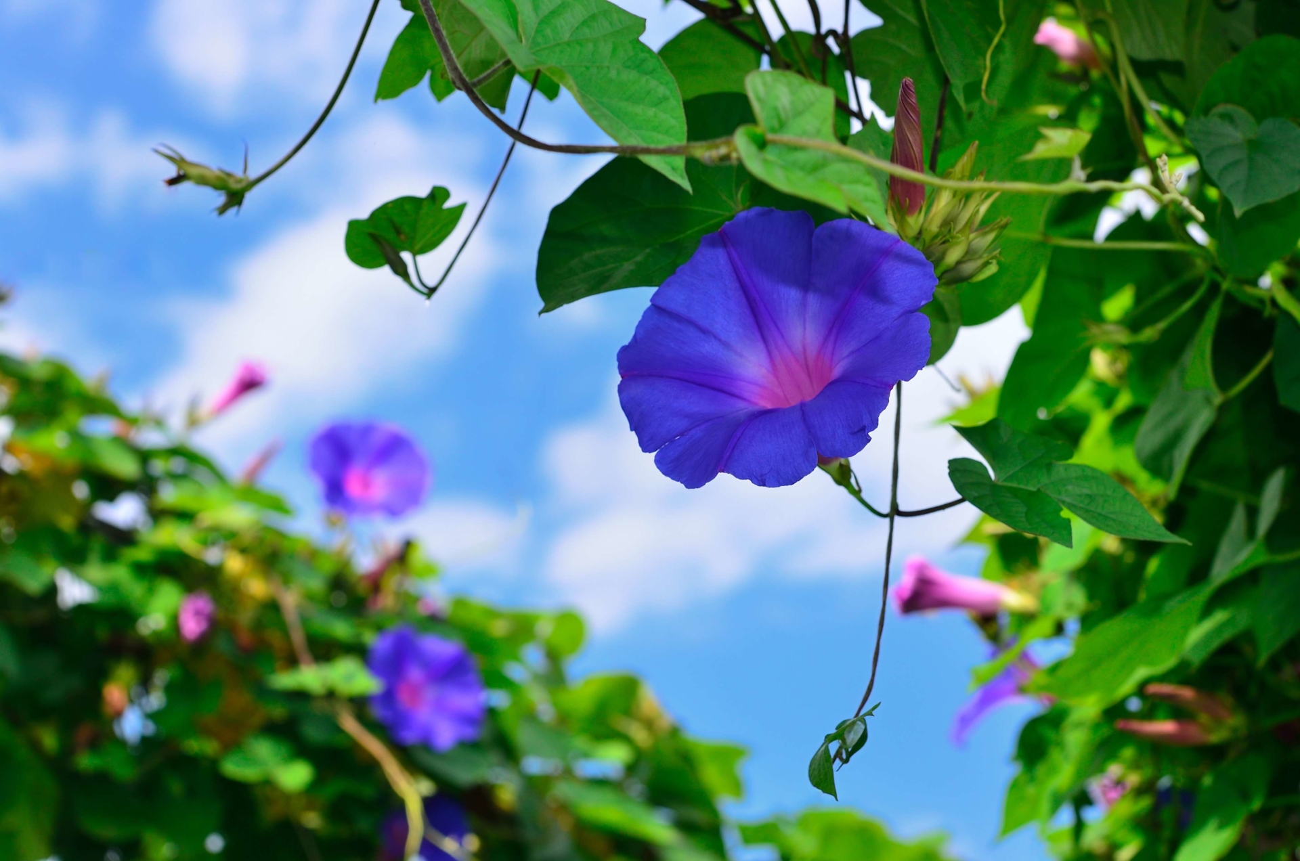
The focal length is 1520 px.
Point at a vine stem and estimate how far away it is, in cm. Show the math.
Location: (887, 553)
Edges: (856, 717), (900, 381)
Size in pixels = √((900 − 856)² + (717 − 381)²) = 339 px
Actual size ≈ 8.0 cm
Distance = focal length × actual size / size in pixels = 1520 × 8.0 / 339 = 35.9 cm
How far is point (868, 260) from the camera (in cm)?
33.7
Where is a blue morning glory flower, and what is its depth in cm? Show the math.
Location: (775, 346)
Edges: (637, 437), (921, 255)
Size in pixels = √((921 − 637)² + (437 − 255)²) = 337 px
Actual size ≈ 7.8 cm
Distance = focal length × actual size / size in pixels = 1520 × 7.8 / 337 = 35.2 cm
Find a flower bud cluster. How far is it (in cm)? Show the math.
Location: (957, 229)
Edges: (957, 282), (970, 146)
Size in pixels = √((970 − 957)² + (282 − 146)²) = 137 px
Actual size ≈ 3.2 cm
Distance = focal length × actual size / size in pixels = 1520 × 3.2 / 137 = 35.5 cm
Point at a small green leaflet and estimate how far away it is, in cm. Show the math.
Location: (1047, 487)
Edges: (956, 458), (1182, 539)
Size in pixels = √((1182 − 956)² + (539 − 458)²) = 240 px
Actual size ≈ 5.9 cm
Distance = focal length × actual size / size in pixels = 1520 × 5.9 / 240 = 37.4 cm
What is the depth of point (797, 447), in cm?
33.7
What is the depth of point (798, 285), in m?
0.35
